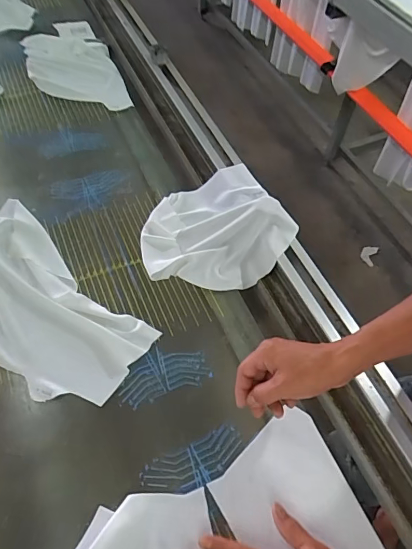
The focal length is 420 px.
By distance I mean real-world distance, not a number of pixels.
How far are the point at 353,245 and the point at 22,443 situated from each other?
4.902ft

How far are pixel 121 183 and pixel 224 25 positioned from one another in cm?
196.1

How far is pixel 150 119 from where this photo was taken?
0.876 metres

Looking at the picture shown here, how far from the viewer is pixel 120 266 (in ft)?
2.132

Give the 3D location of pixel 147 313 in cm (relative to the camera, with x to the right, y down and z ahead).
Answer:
(-8.5, 5.6, 60.9)

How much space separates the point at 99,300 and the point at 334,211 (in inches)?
55.52

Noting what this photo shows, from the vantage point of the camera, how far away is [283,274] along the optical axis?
2.127 ft

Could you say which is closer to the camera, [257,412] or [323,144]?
[257,412]

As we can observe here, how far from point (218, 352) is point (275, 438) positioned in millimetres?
136

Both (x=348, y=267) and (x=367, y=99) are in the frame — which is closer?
(x=367, y=99)

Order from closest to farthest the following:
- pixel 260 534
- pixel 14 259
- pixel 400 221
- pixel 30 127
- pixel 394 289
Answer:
pixel 260 534 → pixel 14 259 → pixel 30 127 → pixel 394 289 → pixel 400 221

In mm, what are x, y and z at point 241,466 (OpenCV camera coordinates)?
(43, 231, 501)

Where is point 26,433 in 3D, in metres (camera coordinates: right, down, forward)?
(-0.218, 0.193, 0.506)

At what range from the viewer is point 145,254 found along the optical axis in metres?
0.664

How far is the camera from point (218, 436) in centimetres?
51.9

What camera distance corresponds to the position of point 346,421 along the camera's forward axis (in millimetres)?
541

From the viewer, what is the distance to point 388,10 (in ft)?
3.821

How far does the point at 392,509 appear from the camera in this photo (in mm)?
499

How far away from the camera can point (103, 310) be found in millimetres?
598

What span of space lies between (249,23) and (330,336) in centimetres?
166.5

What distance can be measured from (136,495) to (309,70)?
157.7 cm

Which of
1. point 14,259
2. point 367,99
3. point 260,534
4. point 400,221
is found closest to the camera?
point 260,534

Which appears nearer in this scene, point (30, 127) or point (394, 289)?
point (30, 127)
